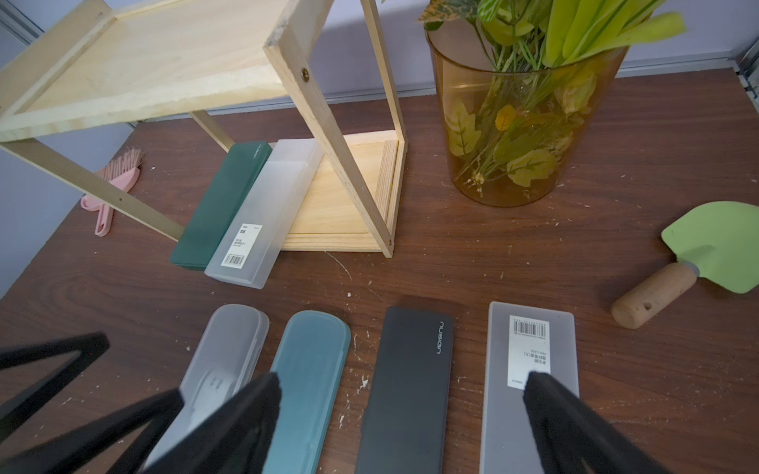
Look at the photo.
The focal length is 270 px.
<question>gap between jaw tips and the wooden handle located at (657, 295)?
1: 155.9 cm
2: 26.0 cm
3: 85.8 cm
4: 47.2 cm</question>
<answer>2</answer>
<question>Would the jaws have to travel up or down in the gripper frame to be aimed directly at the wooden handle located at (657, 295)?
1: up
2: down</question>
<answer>2</answer>
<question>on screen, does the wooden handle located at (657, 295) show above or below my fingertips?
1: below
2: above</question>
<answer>2</answer>
